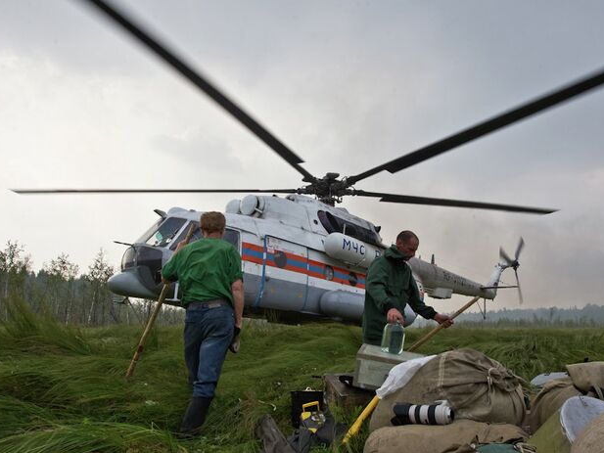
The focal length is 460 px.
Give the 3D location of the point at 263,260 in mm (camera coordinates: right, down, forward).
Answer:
(-717, 652, 8646)

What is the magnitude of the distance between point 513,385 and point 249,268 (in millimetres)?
5906

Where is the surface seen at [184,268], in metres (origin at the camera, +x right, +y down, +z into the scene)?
(-1.03, 0.37, 4.03)

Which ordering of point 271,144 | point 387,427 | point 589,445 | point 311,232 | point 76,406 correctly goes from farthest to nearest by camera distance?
point 311,232 > point 271,144 > point 76,406 > point 387,427 > point 589,445

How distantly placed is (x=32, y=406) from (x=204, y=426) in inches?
47.8

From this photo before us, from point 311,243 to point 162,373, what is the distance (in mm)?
5236

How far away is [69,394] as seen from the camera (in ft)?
11.2

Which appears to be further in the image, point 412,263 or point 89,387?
point 412,263

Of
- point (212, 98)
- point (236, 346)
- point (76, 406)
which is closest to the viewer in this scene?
point (76, 406)

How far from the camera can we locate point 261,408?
12.0ft

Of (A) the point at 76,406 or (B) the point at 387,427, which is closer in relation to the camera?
(B) the point at 387,427

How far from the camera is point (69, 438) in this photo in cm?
219

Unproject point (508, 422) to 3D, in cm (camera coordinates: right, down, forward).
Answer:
(127, 121, 274)

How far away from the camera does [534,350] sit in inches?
214

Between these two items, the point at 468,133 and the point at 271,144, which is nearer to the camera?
the point at 468,133

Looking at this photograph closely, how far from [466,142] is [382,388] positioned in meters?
3.66

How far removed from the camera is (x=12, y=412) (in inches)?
115

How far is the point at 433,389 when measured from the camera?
9.05ft

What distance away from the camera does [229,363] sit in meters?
5.70

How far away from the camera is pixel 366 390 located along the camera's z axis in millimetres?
3465

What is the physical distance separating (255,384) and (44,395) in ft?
5.97

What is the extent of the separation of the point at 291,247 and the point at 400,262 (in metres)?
4.68

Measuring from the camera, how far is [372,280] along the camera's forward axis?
4383mm
